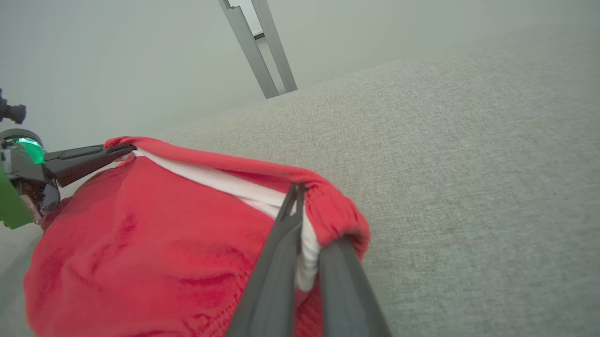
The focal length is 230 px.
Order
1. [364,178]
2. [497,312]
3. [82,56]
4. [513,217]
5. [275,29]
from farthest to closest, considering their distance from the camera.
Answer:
[82,56]
[275,29]
[364,178]
[513,217]
[497,312]

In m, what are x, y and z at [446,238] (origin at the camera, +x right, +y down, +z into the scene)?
(0.075, 0.036, 0.116)

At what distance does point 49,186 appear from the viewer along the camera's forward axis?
21.9 cm

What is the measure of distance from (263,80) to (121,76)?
1.275ft

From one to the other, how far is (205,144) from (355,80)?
19.8 cm

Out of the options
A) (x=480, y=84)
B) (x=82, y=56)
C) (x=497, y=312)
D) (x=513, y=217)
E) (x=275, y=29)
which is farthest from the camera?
(x=82, y=56)

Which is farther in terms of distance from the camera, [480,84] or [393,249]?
[480,84]

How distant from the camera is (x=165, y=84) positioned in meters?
0.630

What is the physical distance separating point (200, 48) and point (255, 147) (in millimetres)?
478

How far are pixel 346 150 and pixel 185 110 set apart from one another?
2.109ft

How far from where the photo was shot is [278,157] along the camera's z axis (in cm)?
20.5

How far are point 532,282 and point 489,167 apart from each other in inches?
2.67

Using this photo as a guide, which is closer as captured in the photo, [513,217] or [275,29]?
[513,217]

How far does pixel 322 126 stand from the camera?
0.223 metres

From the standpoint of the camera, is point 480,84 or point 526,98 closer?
point 526,98

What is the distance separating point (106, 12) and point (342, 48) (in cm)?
56.0

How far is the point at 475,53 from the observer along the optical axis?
0.245m

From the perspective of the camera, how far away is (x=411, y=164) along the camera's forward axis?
156 mm

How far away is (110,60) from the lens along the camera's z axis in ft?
1.926

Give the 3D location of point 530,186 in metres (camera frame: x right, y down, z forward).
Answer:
(0.126, 0.010, 0.121)

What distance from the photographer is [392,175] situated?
154mm

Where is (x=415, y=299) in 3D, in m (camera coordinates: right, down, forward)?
(0.052, 0.059, 0.103)

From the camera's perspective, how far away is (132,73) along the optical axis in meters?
0.611
